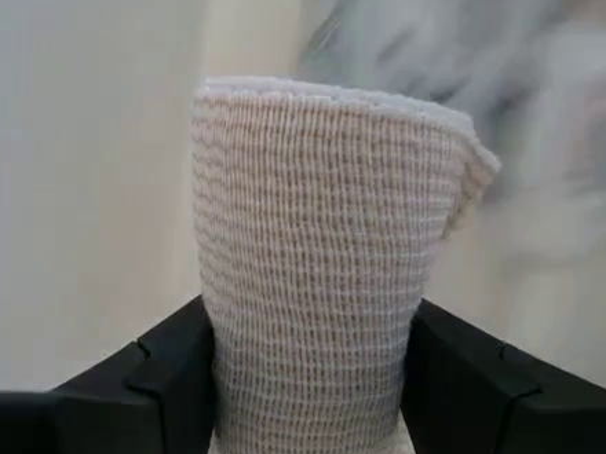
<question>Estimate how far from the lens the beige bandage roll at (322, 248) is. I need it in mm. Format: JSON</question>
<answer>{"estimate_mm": 79}</answer>
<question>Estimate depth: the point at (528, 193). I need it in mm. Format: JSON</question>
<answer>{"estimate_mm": 254}</answer>
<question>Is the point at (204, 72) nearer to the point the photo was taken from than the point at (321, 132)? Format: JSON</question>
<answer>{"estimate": false}</answer>
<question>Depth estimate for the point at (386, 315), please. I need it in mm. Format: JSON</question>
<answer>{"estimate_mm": 86}</answer>
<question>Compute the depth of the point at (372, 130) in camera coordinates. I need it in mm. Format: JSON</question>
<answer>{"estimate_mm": 75}</answer>
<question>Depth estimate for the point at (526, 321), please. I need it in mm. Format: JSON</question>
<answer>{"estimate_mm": 257}</answer>
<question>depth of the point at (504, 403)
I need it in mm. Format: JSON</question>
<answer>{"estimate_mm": 68}</answer>
